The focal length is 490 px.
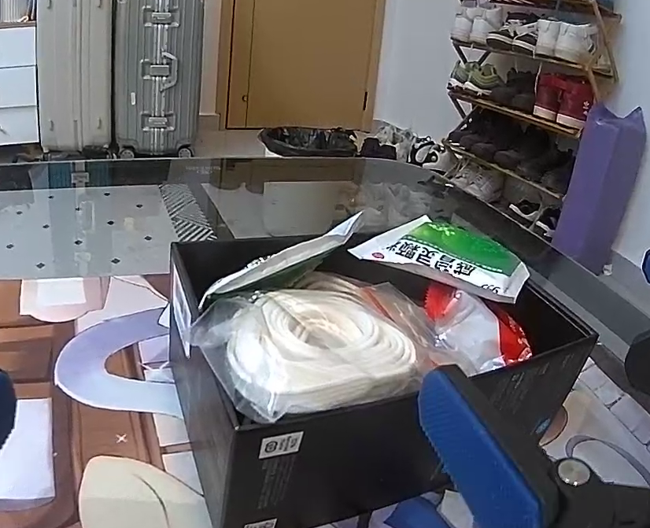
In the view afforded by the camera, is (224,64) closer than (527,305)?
No

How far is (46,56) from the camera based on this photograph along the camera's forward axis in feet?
4.753

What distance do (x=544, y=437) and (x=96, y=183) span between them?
0.479 m

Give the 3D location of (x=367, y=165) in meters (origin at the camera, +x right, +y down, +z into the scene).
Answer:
(0.063, -0.137, 0.673)

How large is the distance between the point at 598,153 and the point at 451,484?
140.5 centimetres

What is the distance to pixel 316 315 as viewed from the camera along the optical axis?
173mm

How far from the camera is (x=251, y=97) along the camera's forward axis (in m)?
2.414

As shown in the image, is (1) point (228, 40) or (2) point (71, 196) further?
(1) point (228, 40)

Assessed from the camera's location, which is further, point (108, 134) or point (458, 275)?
point (108, 134)

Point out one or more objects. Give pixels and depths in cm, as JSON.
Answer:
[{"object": "black cardboard box", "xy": [325, 460], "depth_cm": 15.2}, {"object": "red bag", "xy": [497, 326], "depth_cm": 20.7}, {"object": "green-and-white packet", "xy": [449, 260], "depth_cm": 22.0}, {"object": "shoe rack", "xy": [528, 75], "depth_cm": 161.3}]

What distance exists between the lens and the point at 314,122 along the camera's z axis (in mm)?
2650

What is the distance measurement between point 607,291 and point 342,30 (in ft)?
7.882

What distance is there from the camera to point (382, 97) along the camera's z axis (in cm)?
266.6

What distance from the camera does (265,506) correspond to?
6.10 inches

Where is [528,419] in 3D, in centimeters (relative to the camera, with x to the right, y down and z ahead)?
(9.9, 7.3, 20.7)

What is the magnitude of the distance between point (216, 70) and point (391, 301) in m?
2.334

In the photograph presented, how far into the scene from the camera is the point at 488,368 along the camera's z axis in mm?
204

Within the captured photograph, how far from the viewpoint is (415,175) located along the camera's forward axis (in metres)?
0.671
